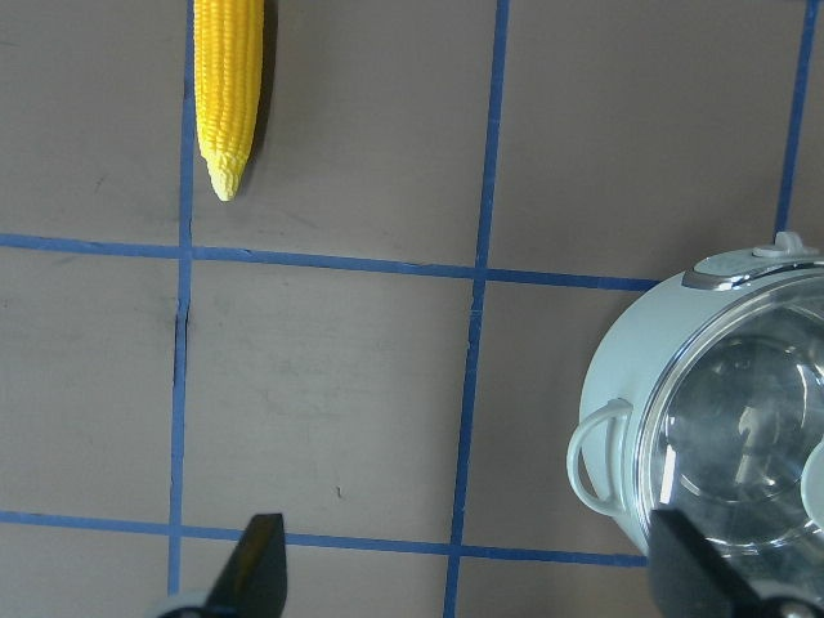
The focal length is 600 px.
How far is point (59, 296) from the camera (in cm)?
48.3
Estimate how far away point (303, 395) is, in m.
0.49
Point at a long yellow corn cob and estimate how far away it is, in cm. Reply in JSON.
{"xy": [227, 25], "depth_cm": 42.2}
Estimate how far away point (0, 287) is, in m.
0.48
